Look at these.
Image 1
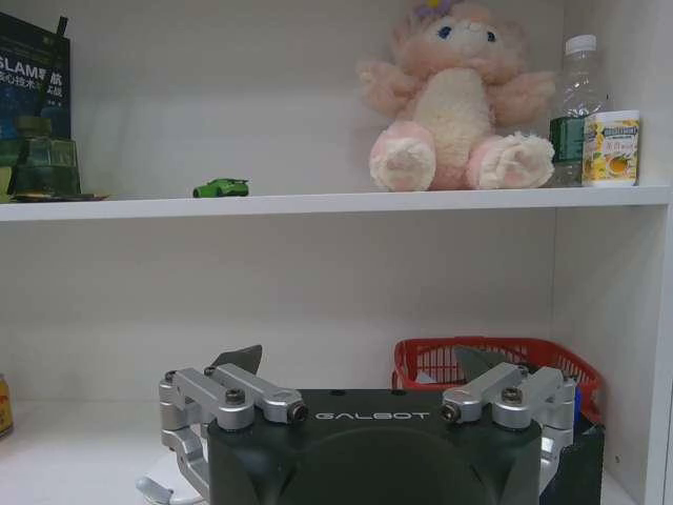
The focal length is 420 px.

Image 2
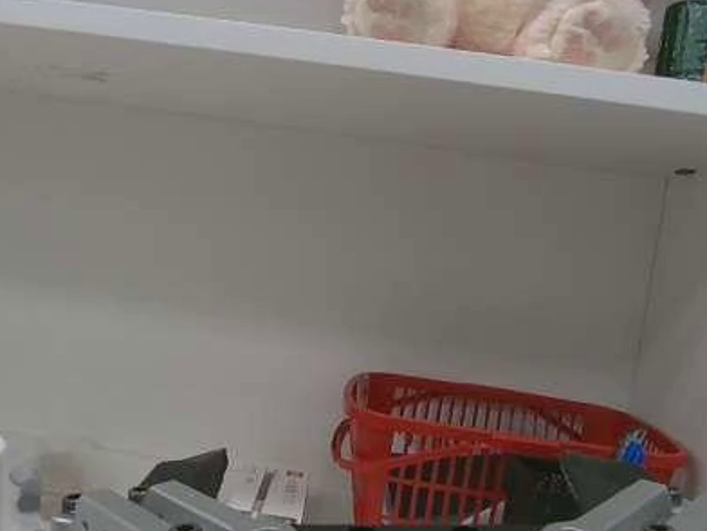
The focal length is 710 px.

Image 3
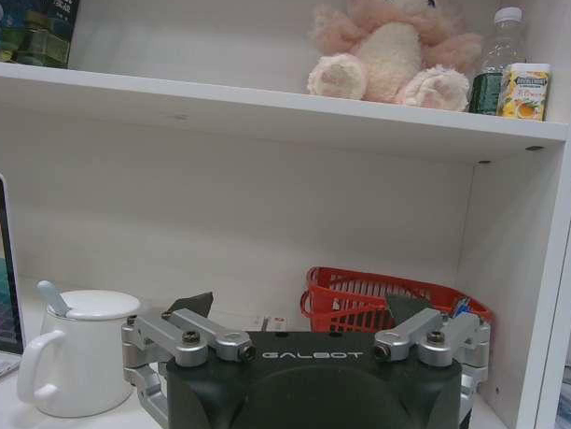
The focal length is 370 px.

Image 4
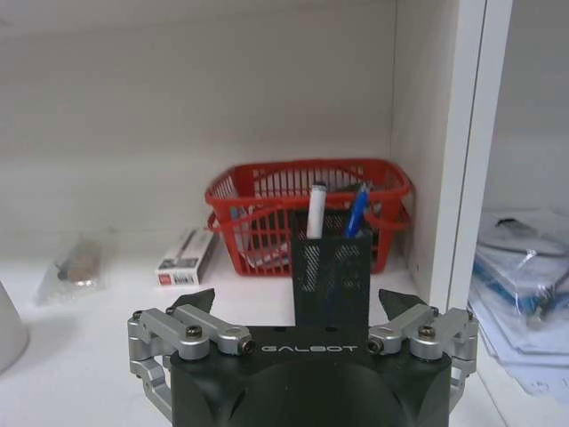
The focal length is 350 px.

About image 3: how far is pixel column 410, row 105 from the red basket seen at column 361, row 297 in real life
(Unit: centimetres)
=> 24.3 centimetres
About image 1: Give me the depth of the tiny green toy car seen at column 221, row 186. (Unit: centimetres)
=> 48.9 centimetres
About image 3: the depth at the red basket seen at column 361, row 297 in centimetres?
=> 46.5 centimetres
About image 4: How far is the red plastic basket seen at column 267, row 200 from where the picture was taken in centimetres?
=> 38.6 centimetres
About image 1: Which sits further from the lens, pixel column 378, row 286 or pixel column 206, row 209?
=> pixel column 378, row 286
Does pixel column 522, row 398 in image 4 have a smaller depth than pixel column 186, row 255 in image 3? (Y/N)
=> Y
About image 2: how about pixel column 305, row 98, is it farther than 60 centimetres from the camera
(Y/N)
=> N
